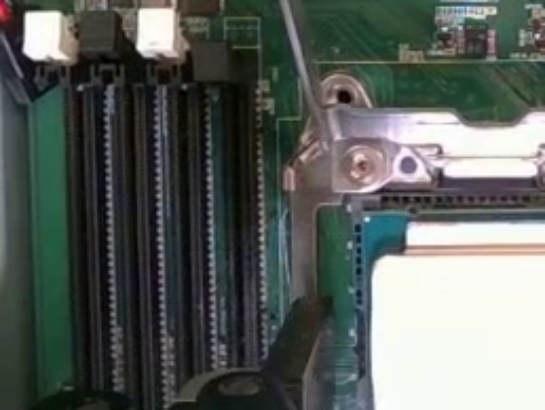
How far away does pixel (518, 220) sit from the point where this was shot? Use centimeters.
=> About 15.1 cm
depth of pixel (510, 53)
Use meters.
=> About 0.153 m
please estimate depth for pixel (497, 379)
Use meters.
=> About 0.156 m
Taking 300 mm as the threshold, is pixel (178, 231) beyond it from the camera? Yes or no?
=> No
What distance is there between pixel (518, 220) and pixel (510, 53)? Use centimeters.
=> About 3.2 cm
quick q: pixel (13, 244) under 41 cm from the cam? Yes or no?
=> Yes
